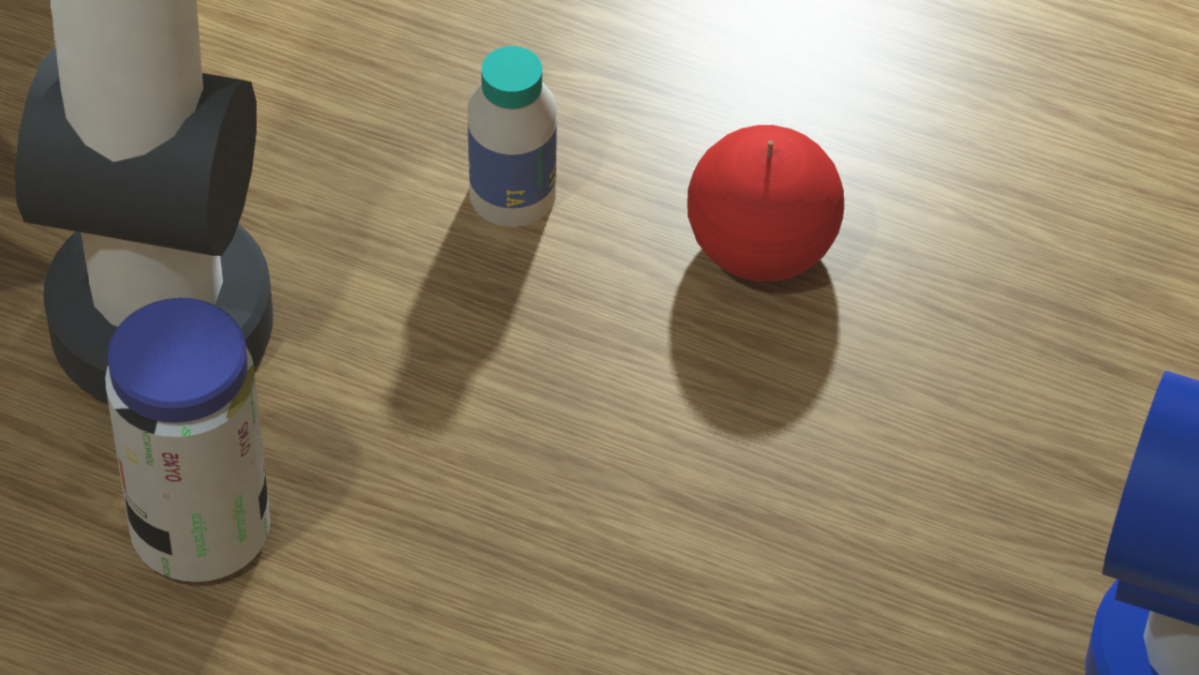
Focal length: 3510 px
From the look of it, the bottle at <511, 140> is 6 feet from the camera.
The jar at <188, 439> lies at roughly 5 feet from the camera.
The bottle at <511, 140> and the jar at <188, 439> are 1 foot apart.
Seen from the camera, pixel <517, 48> lies at a depth of 6 feet.
Looking through the camera, pixel <41, 571> is about 5 feet away.
The scene depth at pixel <308, 300> is 6 feet.
